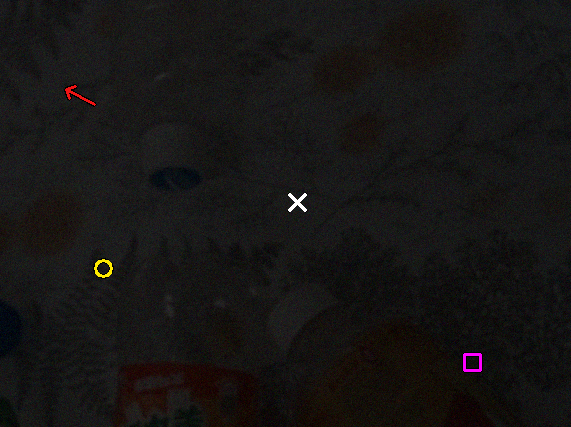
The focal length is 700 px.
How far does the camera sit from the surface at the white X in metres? 0.332 m
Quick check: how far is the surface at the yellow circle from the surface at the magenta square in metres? 0.188 m
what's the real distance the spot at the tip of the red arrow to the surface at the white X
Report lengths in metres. 0.174 m
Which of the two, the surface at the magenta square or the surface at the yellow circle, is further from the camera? the surface at the yellow circle
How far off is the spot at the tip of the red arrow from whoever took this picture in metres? 0.416 m
